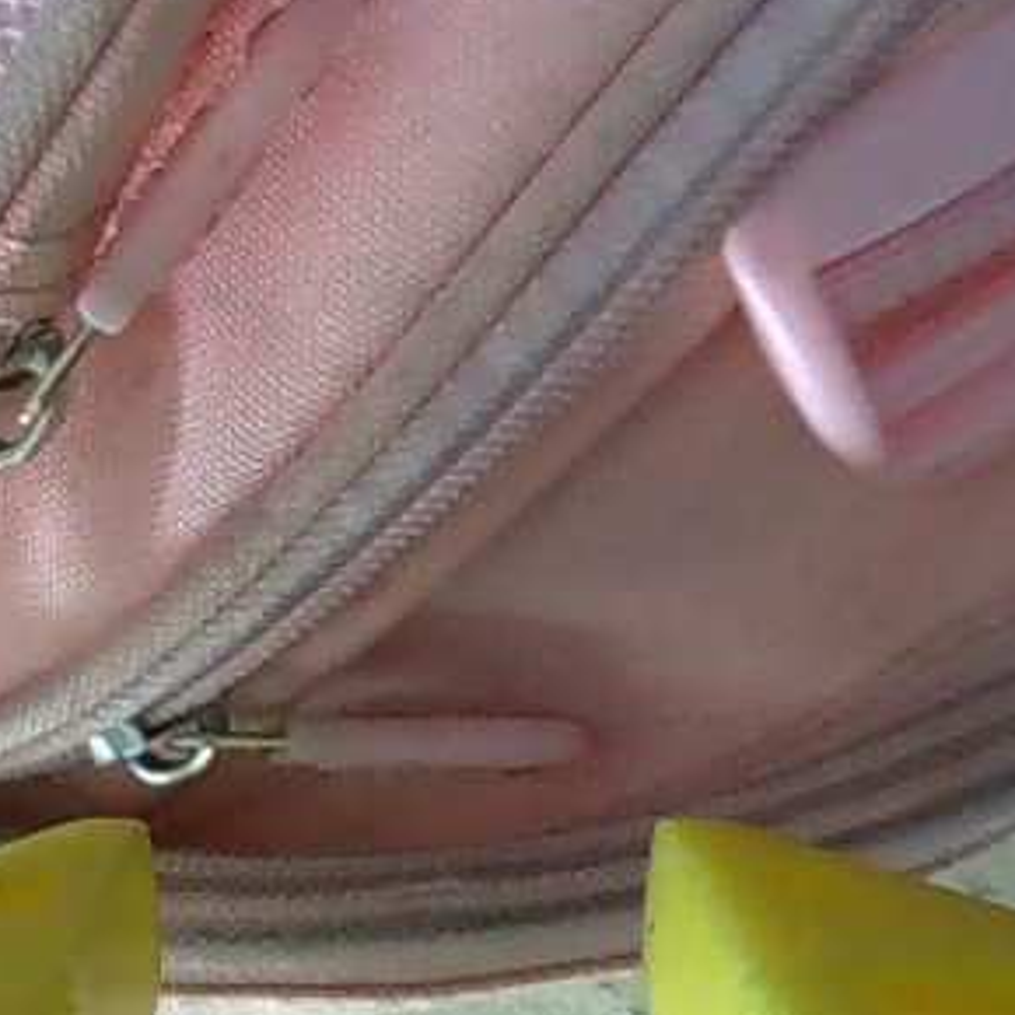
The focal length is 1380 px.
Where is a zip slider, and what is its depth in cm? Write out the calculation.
Pixel: (169, 754)
Edge pixels: (89, 751), (582, 728)
Size in the image = sqrt((582 - 89)^2 + (751 - 728)^2) = 494 px
Actual size ≈ 4.3 cm
Distance = focal length * actual size / size in the image = 1380 * 4.3 / 494 = 12.0 cm
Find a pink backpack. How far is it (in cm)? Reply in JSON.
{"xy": [29, 113], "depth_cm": 8.7}
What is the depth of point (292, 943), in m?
0.12
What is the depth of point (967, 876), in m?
0.14
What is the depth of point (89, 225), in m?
0.09
